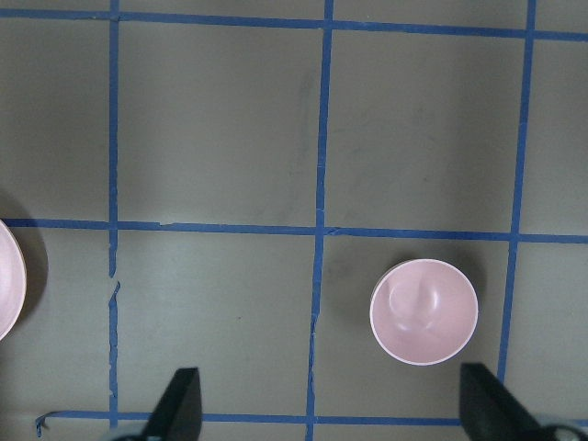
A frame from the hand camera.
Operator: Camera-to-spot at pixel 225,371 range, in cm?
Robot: approximately 52.1 centimeters
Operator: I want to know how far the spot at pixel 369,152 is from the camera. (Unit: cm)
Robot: approximately 50.0 centimeters
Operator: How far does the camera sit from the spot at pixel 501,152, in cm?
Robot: approximately 50.4 centimeters
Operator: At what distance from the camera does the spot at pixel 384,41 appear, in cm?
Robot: approximately 48.7 centimeters
